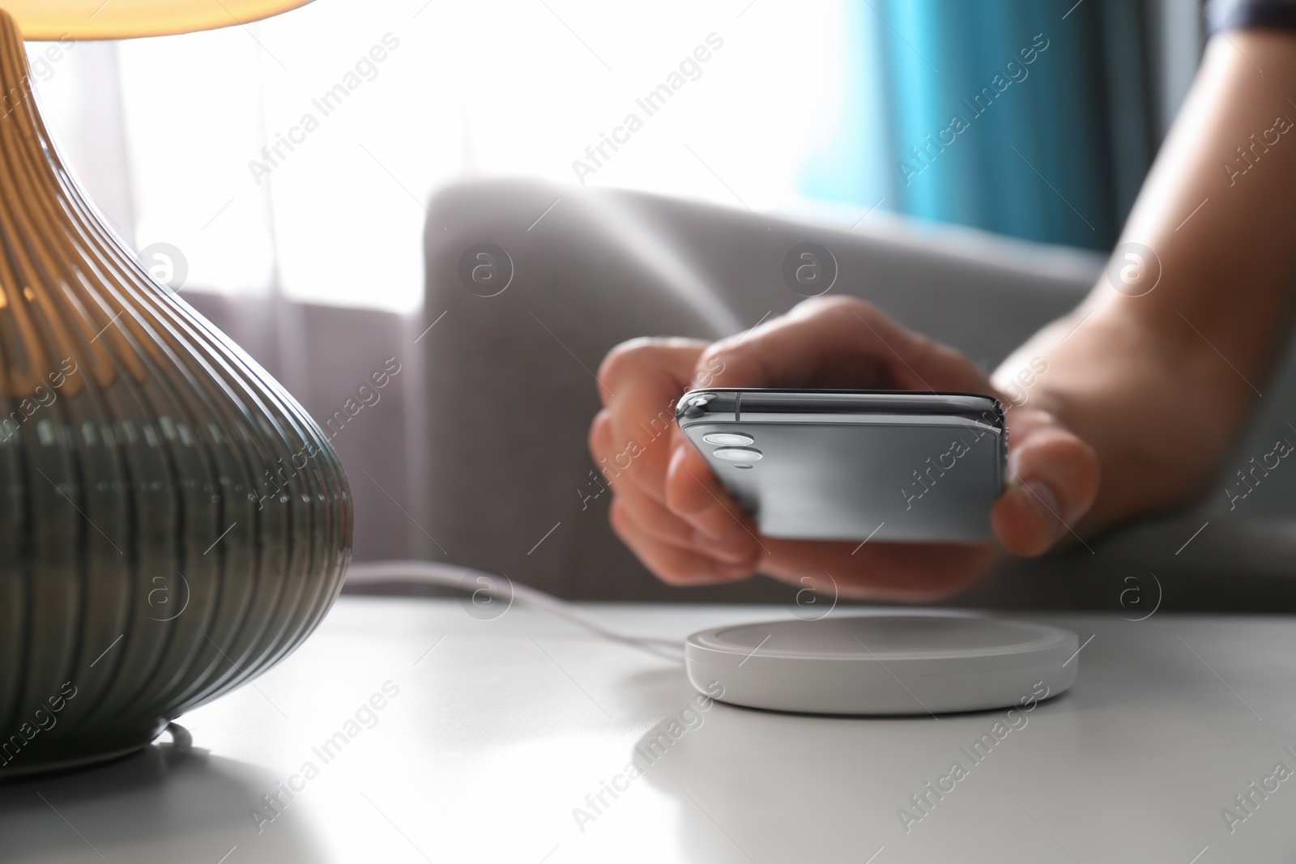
Q: What is the true 3D distance from the wireless charger located at column 883, row 665 to the smartphone located at column 854, row 460? Answer in centimeters. Just the number.
A: 4.8
Q: Guess the length of the wireless charger. Answer in centimeters. Just the number.
A: 9.0
